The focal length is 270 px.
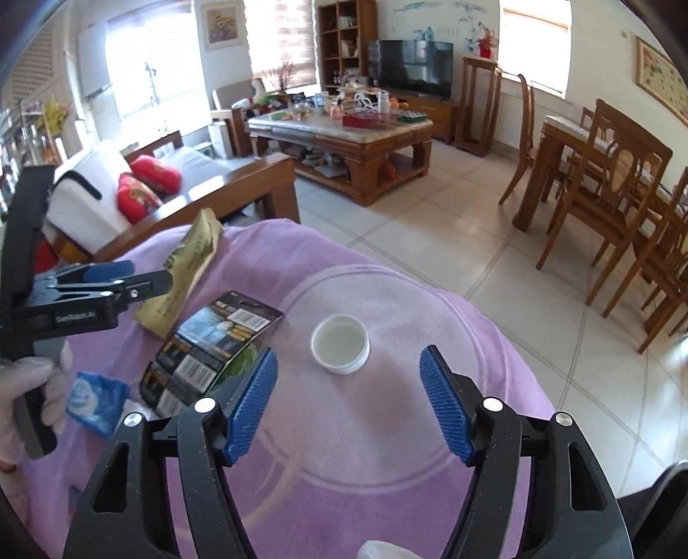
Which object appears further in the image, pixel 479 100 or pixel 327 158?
pixel 479 100

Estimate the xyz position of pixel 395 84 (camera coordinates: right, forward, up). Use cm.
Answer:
(64.4, 260.5, 257.7)

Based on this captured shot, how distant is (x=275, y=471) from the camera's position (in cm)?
12.3

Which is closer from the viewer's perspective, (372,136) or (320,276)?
(320,276)

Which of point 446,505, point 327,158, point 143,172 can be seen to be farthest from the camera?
point 327,158

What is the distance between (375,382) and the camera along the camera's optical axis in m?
0.155

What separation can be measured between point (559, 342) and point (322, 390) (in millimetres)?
1269

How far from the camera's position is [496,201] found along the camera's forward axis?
65.91 inches

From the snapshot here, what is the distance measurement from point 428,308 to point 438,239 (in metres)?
1.316

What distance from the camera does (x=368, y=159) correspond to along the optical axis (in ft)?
4.563

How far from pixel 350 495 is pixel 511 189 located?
6.706ft

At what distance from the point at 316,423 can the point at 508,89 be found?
330.5cm

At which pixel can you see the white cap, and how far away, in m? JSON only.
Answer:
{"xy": [340, 342], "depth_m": 0.174}

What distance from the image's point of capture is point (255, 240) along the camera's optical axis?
0.792 feet

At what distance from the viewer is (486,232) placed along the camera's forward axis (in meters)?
1.427

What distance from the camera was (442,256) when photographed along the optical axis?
1.294m

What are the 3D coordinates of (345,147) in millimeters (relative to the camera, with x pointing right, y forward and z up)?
(6, 1407, 820)

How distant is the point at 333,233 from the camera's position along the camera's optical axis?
1.439 m
